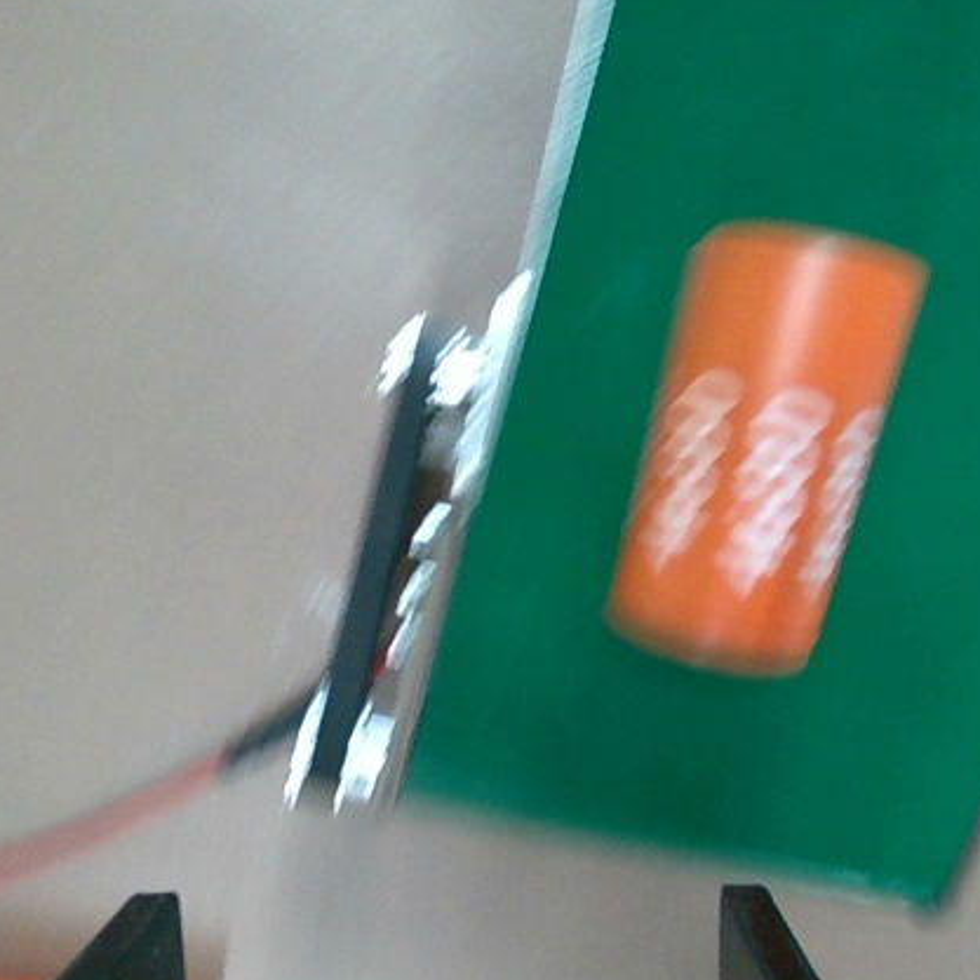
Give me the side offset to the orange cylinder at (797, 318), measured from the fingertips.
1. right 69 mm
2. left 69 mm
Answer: 1
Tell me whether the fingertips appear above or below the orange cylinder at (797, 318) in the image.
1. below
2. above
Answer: 1
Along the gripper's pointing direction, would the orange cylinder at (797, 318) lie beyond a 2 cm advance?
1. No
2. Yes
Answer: 2
